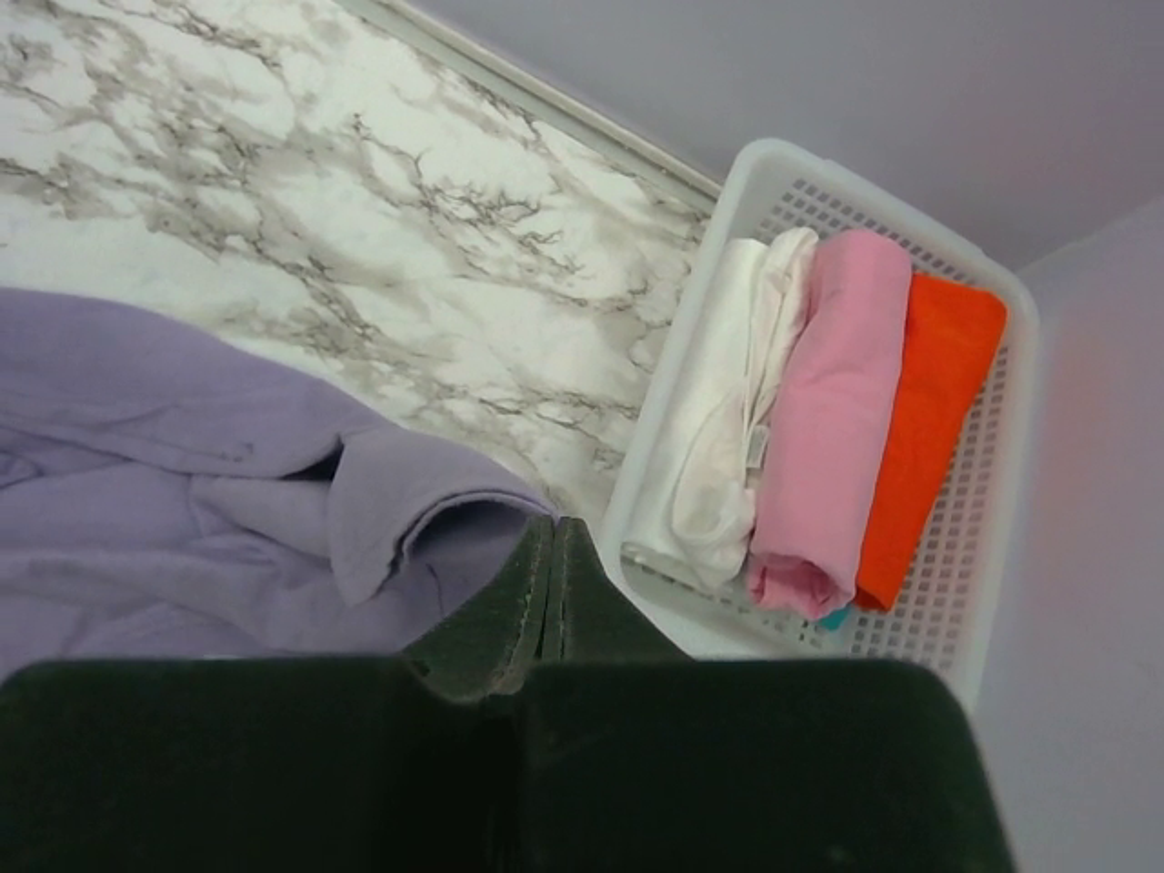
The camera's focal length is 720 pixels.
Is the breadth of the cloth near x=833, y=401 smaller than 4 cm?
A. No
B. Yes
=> A.
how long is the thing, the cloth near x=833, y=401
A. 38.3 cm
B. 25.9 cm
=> B.
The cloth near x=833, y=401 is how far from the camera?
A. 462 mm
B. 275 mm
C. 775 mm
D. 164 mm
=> A.
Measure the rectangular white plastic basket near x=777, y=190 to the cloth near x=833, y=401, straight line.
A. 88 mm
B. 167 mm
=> B.
